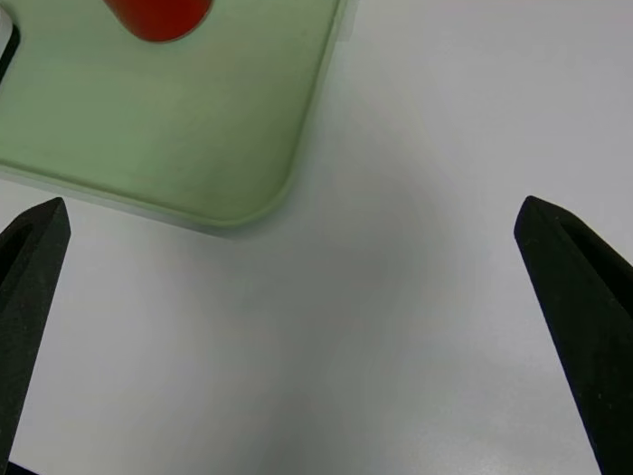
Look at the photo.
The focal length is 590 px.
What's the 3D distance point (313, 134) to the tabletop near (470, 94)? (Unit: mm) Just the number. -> 75
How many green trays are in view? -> One
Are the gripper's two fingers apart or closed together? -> Apart
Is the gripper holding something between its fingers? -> No, there is nothing between its fingers.
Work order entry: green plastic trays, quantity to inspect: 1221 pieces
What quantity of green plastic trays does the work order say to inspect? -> The work order says to inspect 1221 pieces.
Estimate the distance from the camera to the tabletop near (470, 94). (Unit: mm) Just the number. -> 284
